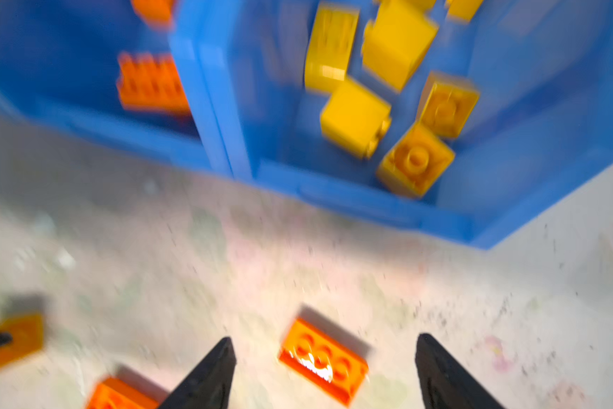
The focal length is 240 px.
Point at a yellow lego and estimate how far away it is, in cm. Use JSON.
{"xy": [355, 119], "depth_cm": 16.8}
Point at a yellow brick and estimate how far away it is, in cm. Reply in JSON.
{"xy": [400, 36], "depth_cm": 17.0}
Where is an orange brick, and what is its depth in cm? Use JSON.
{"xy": [313, 354], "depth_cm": 18.3}
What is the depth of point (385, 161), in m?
0.16
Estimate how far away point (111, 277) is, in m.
0.21
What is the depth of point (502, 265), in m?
0.19
